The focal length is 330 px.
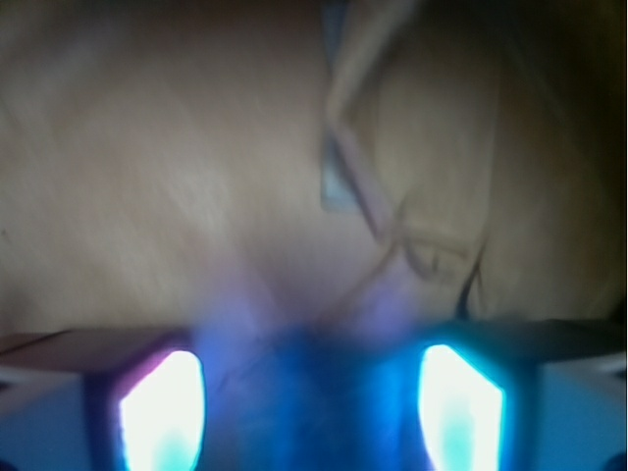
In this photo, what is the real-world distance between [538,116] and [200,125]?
0.075 meters

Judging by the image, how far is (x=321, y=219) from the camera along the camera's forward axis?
7.1 cm

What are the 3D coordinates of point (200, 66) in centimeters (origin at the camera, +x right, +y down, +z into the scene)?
(-2.1, -3.7, 6.7)

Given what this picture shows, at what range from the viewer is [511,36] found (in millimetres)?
68

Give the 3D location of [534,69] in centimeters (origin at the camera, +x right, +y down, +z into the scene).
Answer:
(5.4, -3.9, 6.9)

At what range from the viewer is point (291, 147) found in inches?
2.73

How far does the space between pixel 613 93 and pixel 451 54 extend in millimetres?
43

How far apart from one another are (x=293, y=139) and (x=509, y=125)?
49mm

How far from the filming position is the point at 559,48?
68 millimetres

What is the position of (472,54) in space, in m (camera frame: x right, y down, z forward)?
(0.039, -0.041, 0.069)

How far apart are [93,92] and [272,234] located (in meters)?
0.048

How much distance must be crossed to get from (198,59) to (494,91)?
0.065m

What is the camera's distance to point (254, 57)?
67 mm

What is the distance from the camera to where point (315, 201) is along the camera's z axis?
70 millimetres

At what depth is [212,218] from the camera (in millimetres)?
68

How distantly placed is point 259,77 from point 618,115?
0.085 meters

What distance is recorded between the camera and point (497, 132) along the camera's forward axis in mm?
70

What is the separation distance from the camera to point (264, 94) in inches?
2.68
